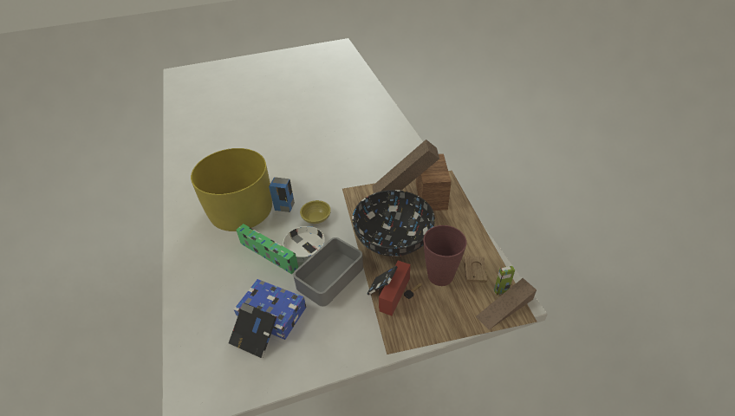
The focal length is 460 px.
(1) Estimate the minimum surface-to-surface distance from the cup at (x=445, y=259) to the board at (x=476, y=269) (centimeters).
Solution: 2.7
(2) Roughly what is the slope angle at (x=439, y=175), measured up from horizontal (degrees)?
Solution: 0
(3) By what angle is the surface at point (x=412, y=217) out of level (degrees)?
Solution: 44
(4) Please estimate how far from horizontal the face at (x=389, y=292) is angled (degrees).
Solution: 0
